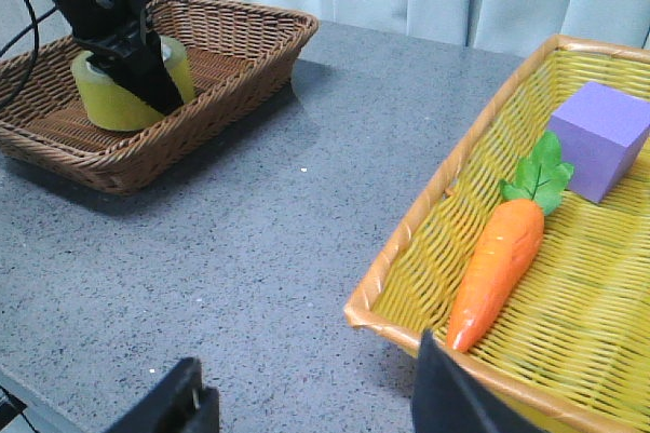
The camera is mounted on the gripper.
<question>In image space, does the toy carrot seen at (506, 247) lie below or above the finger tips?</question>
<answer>In the image, the toy carrot seen at (506, 247) is above the finger tips.</answer>
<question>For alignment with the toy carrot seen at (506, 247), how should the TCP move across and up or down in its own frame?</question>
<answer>To center the toy carrot seen at (506, 247) on the tool axis, the gripper moves 5.2 inches to the right and 2.1 inches down.</answer>
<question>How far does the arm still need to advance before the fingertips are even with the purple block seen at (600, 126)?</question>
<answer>Close to 12.1 inches.</answer>
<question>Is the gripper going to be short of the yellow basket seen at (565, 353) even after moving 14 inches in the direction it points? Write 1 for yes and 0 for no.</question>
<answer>0</answer>
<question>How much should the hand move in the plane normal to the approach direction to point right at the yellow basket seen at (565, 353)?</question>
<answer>Shift 6.2 inches to the right and 4.2 inches down.</answer>
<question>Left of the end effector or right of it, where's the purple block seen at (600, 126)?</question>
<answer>I'm going with right.</answer>
